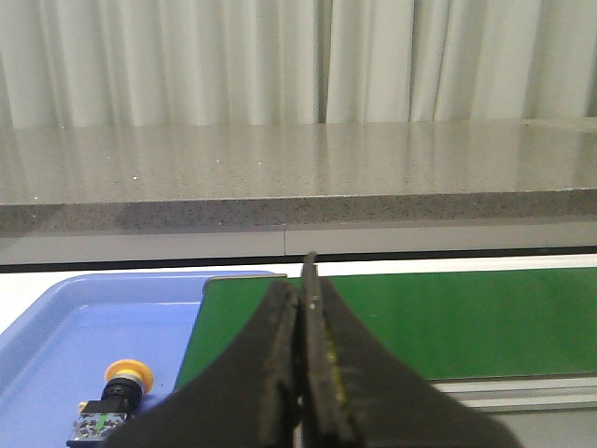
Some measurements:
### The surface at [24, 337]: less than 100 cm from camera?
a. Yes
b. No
a.

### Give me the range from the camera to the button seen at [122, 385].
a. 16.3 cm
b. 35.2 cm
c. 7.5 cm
b.

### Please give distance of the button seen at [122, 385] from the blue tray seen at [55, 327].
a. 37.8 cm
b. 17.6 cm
b.

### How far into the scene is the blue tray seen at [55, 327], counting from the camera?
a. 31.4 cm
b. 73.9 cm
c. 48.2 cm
c.

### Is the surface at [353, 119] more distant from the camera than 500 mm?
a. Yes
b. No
a.

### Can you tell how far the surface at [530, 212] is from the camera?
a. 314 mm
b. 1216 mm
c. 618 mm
c.

